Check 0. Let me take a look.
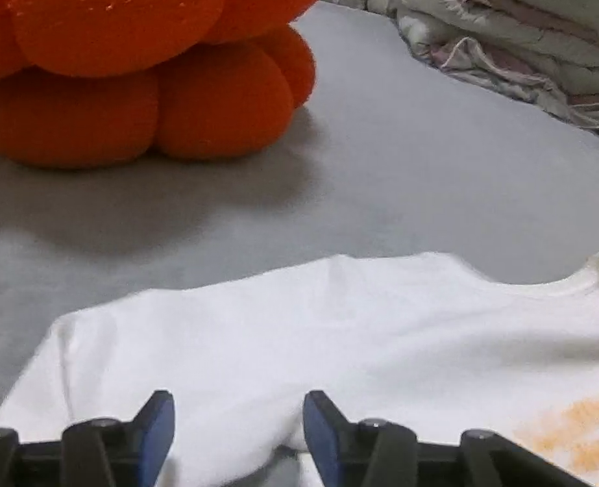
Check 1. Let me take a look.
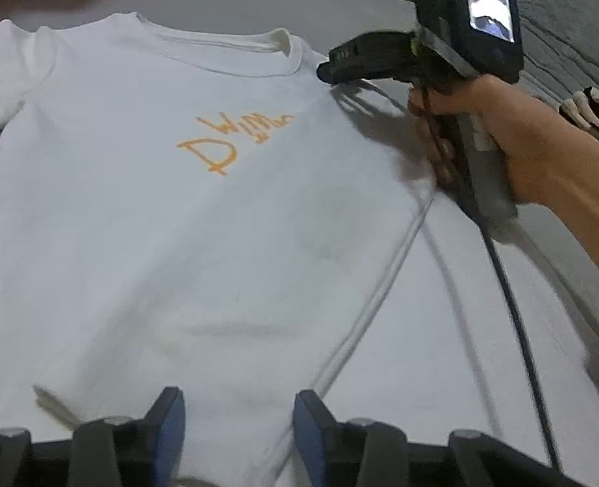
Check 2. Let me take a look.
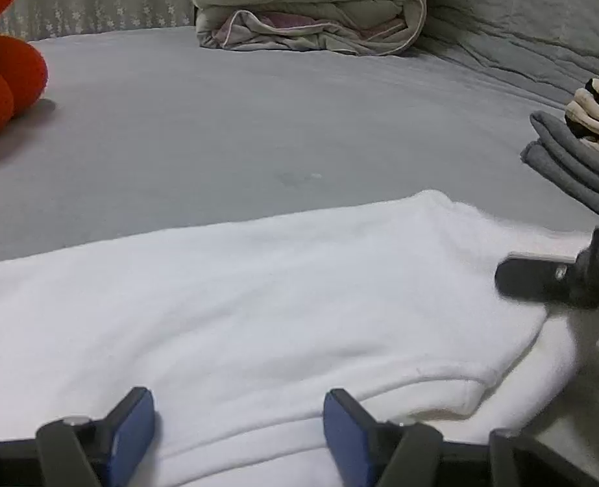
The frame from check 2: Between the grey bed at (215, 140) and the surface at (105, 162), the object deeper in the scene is the grey bed at (215, 140).
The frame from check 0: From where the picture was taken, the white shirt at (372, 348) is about 23.1 centimetres away.
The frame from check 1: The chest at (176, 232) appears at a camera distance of 20.4 centimetres.
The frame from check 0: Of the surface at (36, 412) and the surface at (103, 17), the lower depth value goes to the surface at (36, 412).
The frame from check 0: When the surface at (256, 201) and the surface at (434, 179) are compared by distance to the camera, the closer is the surface at (256, 201).
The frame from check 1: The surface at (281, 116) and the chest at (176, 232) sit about 15.2 centimetres from each other.
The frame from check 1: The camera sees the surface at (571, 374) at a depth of 24.9 centimetres.
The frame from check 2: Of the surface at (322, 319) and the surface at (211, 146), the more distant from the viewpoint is the surface at (211, 146).
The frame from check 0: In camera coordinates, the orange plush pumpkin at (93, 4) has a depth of 22.7 centimetres.
